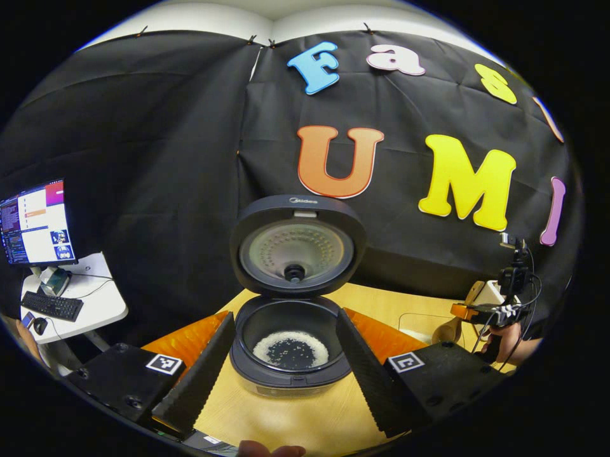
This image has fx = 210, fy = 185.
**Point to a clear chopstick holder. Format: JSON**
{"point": null}

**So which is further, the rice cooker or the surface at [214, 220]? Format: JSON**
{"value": "surface at [214, 220]"}

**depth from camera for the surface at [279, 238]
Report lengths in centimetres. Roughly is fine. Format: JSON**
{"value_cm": 32}

